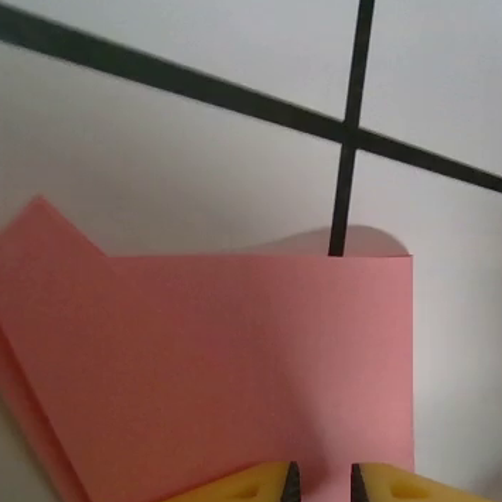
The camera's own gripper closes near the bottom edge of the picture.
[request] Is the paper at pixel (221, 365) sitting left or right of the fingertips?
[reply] Looks like left.
